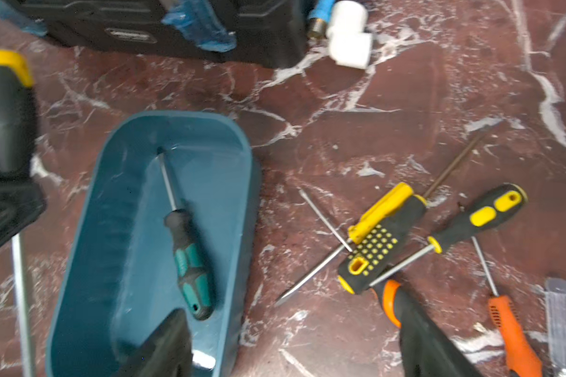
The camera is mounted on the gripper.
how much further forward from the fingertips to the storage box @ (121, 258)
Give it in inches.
Looks like 7.5in.

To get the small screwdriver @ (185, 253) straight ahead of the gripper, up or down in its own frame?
It's down in the gripper's frame.

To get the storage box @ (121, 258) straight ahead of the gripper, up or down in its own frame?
Go down.

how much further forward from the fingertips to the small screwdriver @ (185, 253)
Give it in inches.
Looks like 6.6in.

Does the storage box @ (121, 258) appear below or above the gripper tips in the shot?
In the shot, the storage box @ (121, 258) is above the gripper tips.

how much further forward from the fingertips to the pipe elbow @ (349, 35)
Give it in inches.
Looks like 10.7in.

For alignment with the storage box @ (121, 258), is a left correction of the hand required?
Yes.

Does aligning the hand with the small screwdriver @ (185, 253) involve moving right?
No.

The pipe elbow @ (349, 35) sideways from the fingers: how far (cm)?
5.4cm to the right, more or less.

